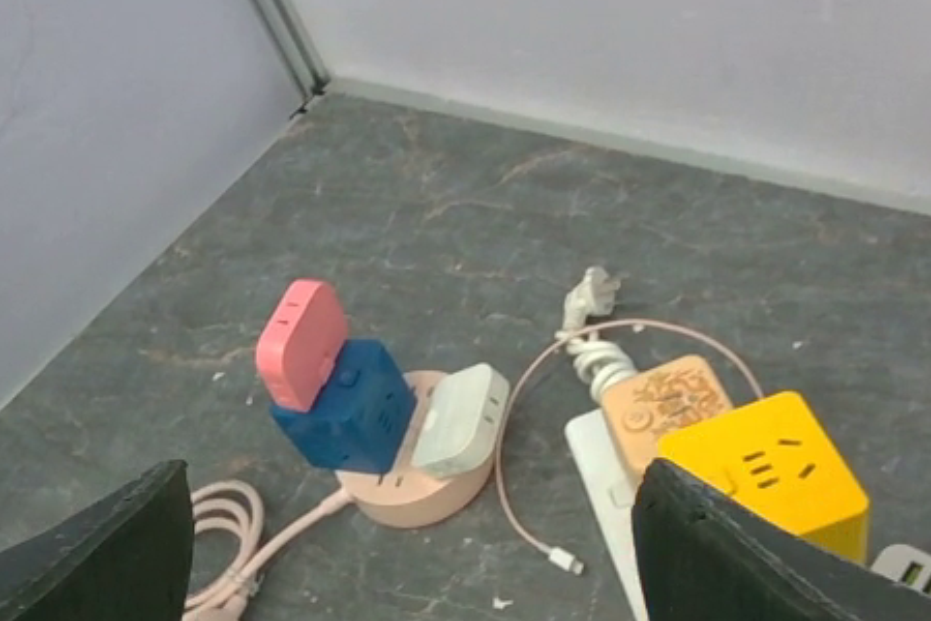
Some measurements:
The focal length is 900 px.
**Question:** Horizontally, relative to the pink socket, is the white adapter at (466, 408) left or right in the picture?
**Answer:** right

**Question:** Is the blue cube at (350, 429) located at a straight-line distance greater than 30 inches from the gripper's fingertips?
**Answer:** no

